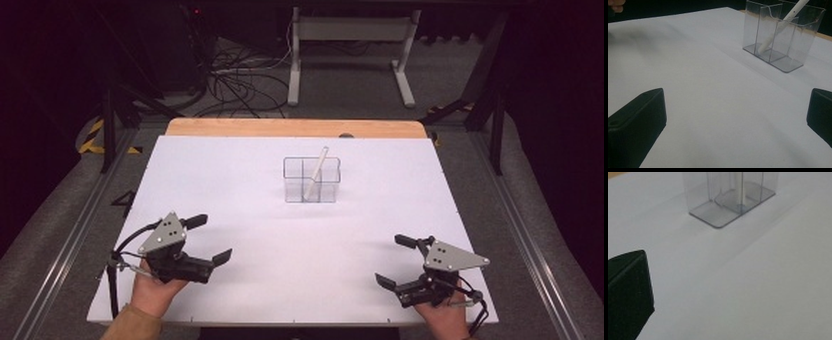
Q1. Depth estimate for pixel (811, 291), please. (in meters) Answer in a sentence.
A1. Looking through the camera, pixel (811, 291) is about 0.23 m away.

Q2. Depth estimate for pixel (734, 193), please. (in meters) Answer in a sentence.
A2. Looking through the camera, pixel (734, 193) is about 0.30 m away.

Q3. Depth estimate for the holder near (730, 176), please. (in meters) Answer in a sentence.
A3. Looking through the camera, the holder near (730, 176) is about 0.29 m away.

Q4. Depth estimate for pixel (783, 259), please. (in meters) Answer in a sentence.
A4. Looking through the camera, pixel (783, 259) is about 0.27 m away.

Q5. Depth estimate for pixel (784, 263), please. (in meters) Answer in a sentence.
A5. Looking through the camera, pixel (784, 263) is about 0.26 m away.

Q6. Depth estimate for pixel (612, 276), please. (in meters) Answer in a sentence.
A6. Looking through the camera, pixel (612, 276) is about 0.08 m away.

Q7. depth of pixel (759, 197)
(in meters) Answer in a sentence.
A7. The range from the camera to pixel (759, 197) is 0.34 m.

